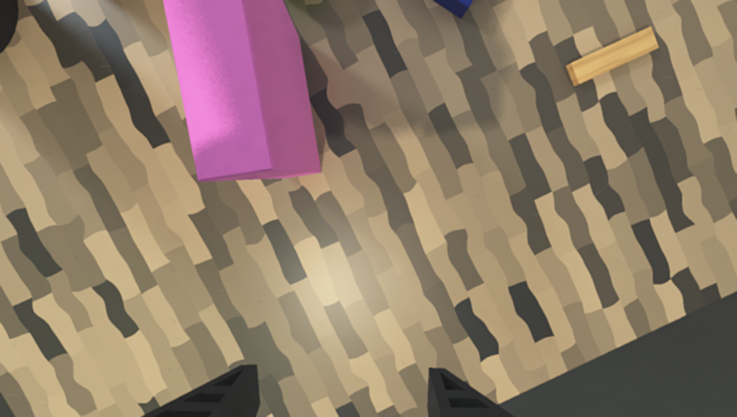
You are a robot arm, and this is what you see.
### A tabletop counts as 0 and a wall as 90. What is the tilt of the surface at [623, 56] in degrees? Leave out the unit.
0

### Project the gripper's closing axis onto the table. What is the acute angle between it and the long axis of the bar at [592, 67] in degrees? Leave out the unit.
25

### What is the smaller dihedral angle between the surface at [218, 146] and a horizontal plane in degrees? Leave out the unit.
0

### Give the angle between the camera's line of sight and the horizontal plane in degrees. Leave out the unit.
85

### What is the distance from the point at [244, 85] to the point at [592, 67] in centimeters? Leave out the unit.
27

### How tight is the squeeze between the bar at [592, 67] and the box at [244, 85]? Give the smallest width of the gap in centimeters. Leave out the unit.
20

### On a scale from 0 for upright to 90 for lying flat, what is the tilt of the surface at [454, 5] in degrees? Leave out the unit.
0

